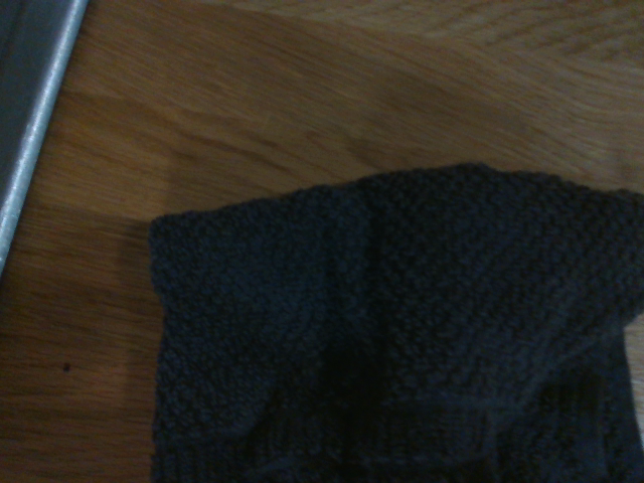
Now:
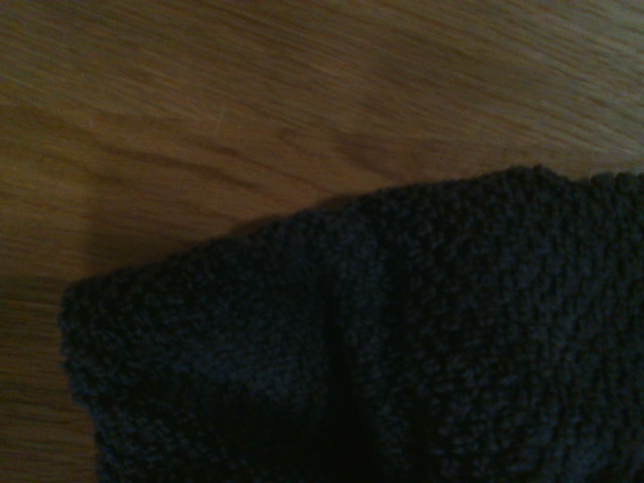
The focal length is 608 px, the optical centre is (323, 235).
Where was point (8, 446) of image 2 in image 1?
[94, 335]
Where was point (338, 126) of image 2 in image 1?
[350, 133]
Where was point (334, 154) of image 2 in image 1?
[345, 152]
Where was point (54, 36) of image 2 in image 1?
[156, 54]
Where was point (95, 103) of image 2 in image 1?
[180, 102]
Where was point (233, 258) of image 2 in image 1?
[268, 211]
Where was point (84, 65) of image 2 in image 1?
[175, 76]
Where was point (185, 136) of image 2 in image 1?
[241, 131]
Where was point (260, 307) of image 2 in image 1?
[283, 244]
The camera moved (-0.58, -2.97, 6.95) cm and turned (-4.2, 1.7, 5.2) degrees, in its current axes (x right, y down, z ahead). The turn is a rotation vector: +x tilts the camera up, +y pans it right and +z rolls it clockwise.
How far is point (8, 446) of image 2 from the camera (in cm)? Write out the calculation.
In image 1: (94, 335)
Lens distortion: small
With the camera's turn undone = (94, 335) rotated by (4.2, -1.7, -5.2) degrees = (84, 312)
Disparity in y = 312 - 446 = -134 px
Pixels from centre = 312 - 235 = 77 px
Depth = (focal length * move down - pixels from centre * move ahead) / disparity = (608 * (-2.97) - 77 * 6.95) / (-134) = (-1805.76 - 535.15) / (-134) = -2340.91 / (-134) = 17.5 cm
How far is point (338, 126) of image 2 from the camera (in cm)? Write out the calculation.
In image 1: (350, 133)
Lens distortion: small
With the camera's turn undone = (350, 133) rotated by (4.2, -1.7, -5.2) degrees = (321, 85)
Disparity in y = 85 - 126 = -41 px
Pixels from centre = 85 - 235 = -150 px
Depth = (focal length * move down - pixels from centre * move ahead) / disparity = (608 * (-2.97) - (-150) * 6.95) / (-41) = (-1805.76 - (-1042.5)) / (-41) = -763.26 / (-41) = 18.6 cm
